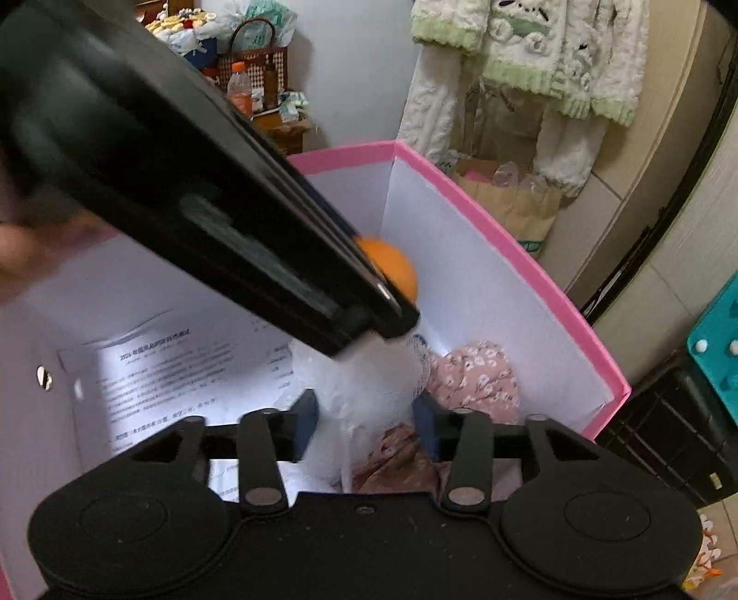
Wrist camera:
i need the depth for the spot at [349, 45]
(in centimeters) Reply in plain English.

Around 86.5 centimeters.

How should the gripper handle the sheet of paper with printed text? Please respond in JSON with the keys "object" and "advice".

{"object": "sheet of paper with printed text", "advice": "Grasp it lightly by an edge and lift it slowly, so that it does not crease or tear."}

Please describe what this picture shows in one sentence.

A black gripper is positioned over an open white box with pink edges, which holds a printed sheet, a white item, a floral cloth and a round orange object, in a room with clothing hanging in the background.

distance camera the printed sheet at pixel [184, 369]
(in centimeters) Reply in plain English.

Around 20.7 centimeters.

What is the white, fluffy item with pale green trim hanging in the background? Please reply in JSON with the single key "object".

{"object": "a garment"}

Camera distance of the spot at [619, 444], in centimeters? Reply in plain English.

57.0 centimeters.

